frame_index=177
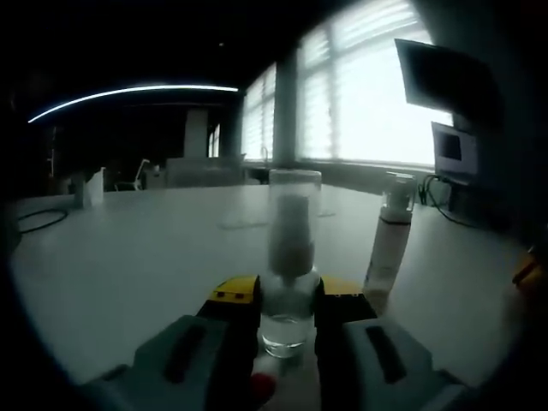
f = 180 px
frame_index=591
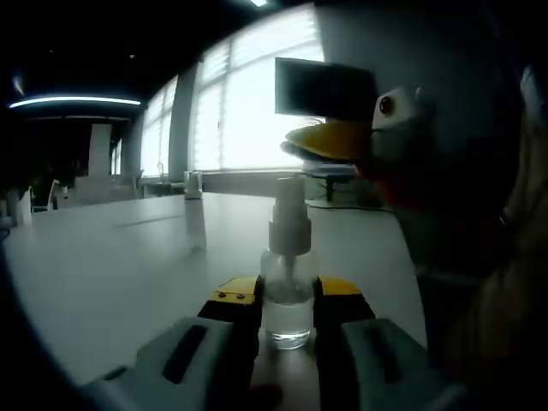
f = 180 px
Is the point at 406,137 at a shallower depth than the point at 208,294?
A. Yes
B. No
A. Yes
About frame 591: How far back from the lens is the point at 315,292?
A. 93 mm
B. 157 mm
A. 93 mm
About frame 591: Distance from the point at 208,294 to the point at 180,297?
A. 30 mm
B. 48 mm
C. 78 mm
A. 30 mm
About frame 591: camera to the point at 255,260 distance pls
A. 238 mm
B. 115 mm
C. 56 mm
A. 238 mm
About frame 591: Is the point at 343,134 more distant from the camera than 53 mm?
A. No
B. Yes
B. Yes
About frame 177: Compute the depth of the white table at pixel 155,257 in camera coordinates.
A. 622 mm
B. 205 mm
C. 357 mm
B. 205 mm
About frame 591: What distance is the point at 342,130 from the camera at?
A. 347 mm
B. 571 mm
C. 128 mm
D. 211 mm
C. 128 mm
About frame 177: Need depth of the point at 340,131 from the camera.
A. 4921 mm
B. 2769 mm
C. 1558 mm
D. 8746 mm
C. 1558 mm
